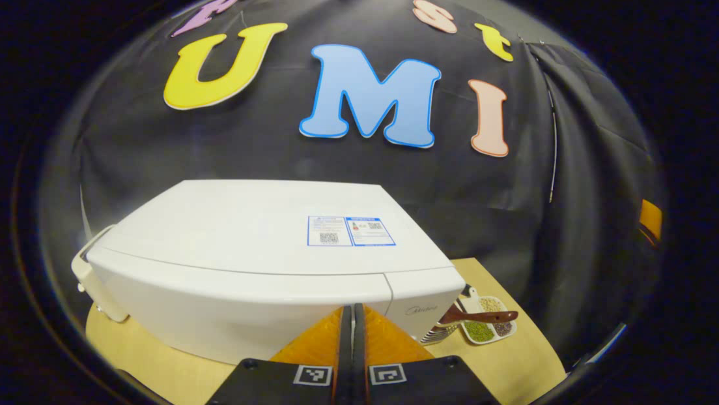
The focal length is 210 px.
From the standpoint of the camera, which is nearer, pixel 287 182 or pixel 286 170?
pixel 287 182

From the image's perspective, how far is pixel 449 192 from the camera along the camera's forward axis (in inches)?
22.91

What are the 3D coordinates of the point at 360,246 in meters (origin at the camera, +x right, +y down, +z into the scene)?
(0.001, 0.050, 0.201)

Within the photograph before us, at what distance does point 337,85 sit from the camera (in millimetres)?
441

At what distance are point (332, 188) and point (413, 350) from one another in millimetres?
302

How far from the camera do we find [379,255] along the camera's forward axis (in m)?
0.192

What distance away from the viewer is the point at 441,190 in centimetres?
57.8

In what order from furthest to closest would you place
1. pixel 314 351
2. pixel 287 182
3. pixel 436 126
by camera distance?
pixel 436 126 → pixel 287 182 → pixel 314 351

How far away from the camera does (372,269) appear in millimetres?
172

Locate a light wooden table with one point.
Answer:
[508,363]

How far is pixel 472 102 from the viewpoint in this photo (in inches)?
19.77

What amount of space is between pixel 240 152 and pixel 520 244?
1.008 m

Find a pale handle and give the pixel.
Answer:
[92,282]

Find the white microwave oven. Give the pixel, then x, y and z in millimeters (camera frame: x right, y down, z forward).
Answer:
[260,253], at (-89, 51, 168)

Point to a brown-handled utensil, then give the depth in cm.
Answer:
(482, 315), 24.0 cm

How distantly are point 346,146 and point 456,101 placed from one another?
363 millimetres

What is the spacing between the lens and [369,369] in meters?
0.059

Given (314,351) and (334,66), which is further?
(334,66)

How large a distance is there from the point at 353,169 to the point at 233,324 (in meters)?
0.463

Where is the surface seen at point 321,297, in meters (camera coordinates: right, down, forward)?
(-0.028, 0.078, 0.136)

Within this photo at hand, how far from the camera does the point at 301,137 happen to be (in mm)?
476
